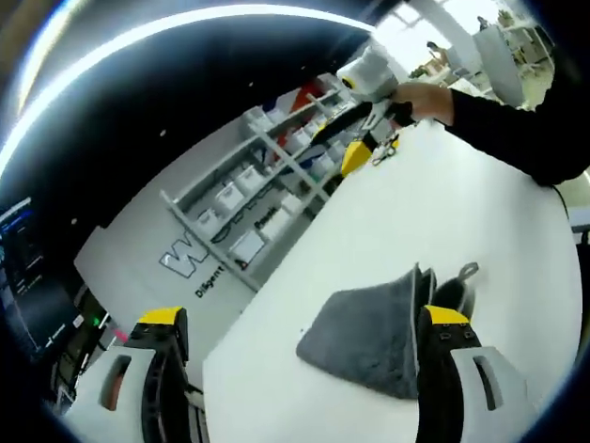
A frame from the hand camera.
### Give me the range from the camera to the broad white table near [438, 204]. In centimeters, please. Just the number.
40.0

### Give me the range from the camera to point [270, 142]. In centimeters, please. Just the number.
253.1

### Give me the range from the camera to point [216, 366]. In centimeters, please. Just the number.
65.4

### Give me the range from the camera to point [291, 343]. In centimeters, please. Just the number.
45.8

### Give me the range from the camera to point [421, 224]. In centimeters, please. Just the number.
41.1

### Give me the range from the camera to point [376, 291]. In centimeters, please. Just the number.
34.9

